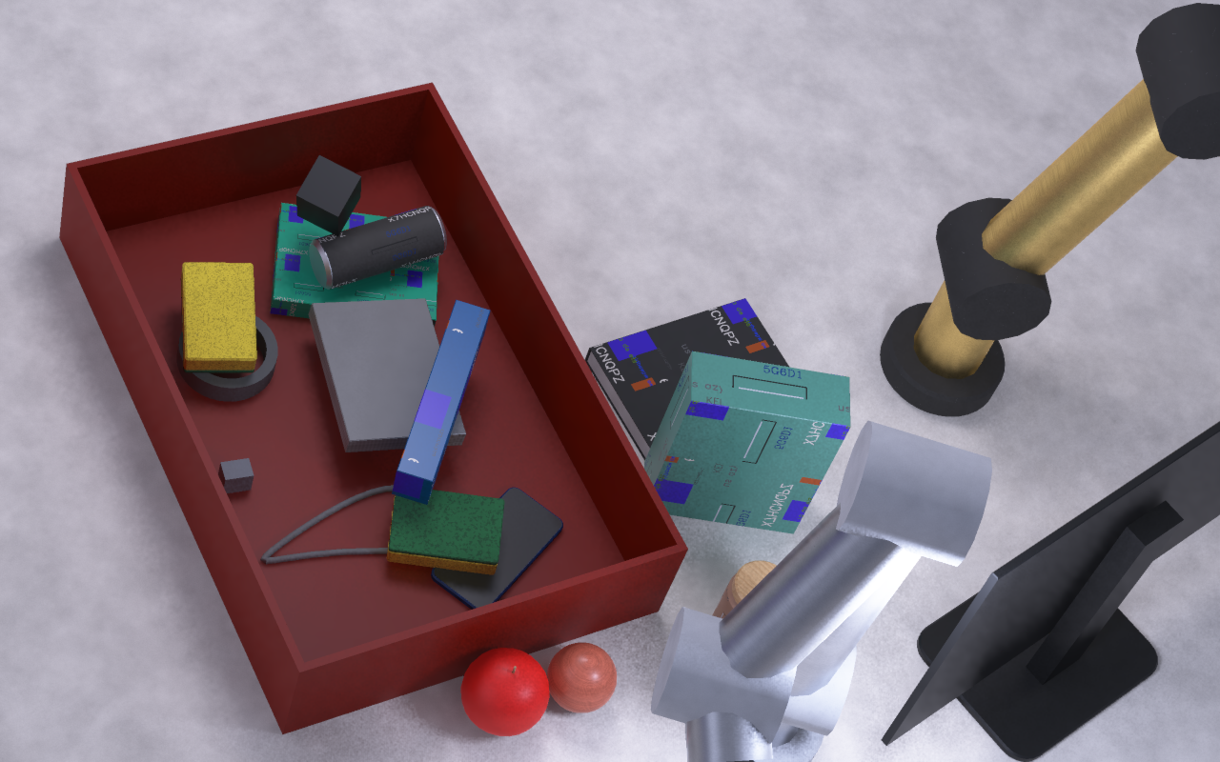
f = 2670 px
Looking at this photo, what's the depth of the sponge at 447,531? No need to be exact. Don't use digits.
two hundred fifty-seven centimetres
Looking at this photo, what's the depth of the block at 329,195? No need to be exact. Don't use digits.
two hundred sixty-four centimetres
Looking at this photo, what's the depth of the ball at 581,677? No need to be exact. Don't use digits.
two hundred forty-nine centimetres
